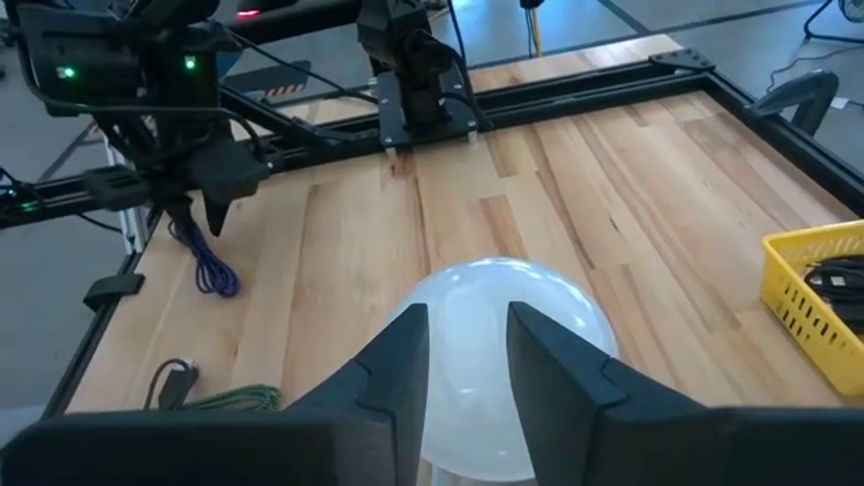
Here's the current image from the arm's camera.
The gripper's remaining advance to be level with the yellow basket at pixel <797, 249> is 20.5 cm.
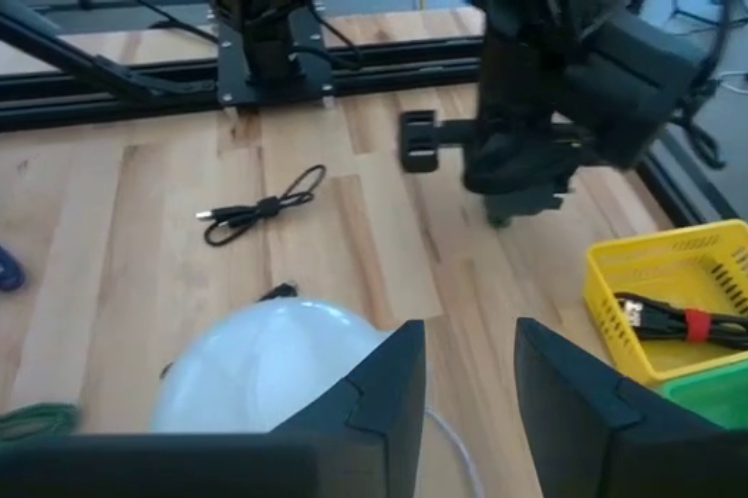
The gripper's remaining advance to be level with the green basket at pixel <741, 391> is 18.8 cm.
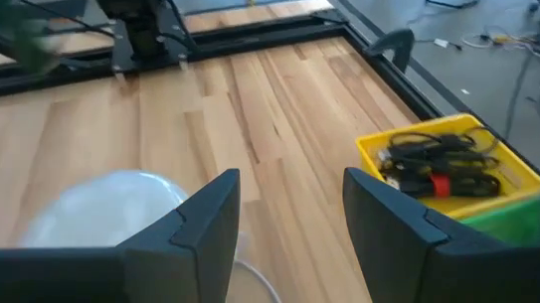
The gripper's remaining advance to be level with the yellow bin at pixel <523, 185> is 18.7 cm.
